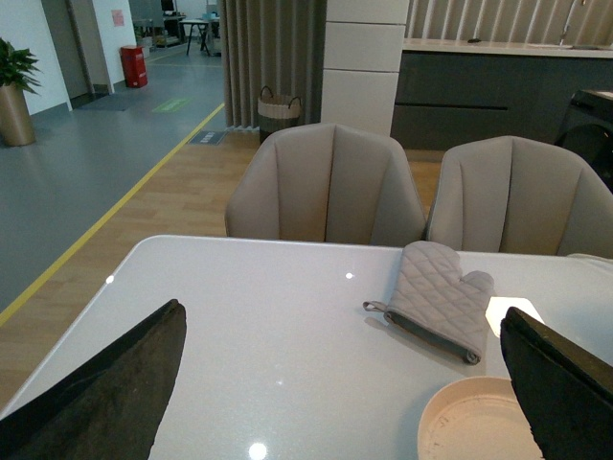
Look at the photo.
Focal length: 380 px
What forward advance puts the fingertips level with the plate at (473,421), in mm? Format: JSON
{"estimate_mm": 193}
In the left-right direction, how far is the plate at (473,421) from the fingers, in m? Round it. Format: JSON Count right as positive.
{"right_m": 0.18}
